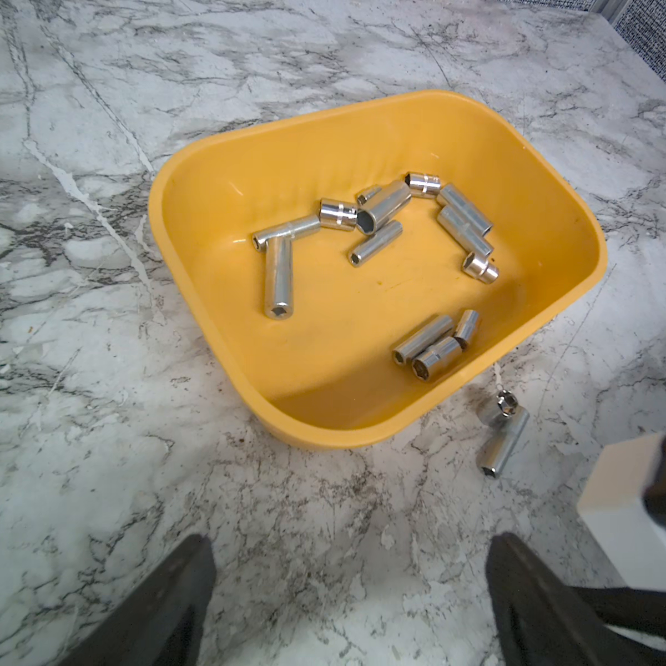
1. left or right to line up w/ the long socket at pixel (438, 324)?
The long socket at pixel (438, 324)? right.
2. 8 centimetres forward along the gripper axis — would that still leave it short of the shiny round socket at pixel (338, 213)? Yes or no?
yes
3. Within 1 centimetre, is the end effector aimed at the smooth yellow storage box at pixel (312, 371)? Yes or no?
no
4. The shiny round socket at pixel (338, 213) is the target. How far do I shift sideways and vertically to align?
Roughly 0 centimetres left and 5 centimetres up.
5. Quick one: lateral offset from the jaws to the short socket at pixel (434, 359)?
About 5 centimetres right.
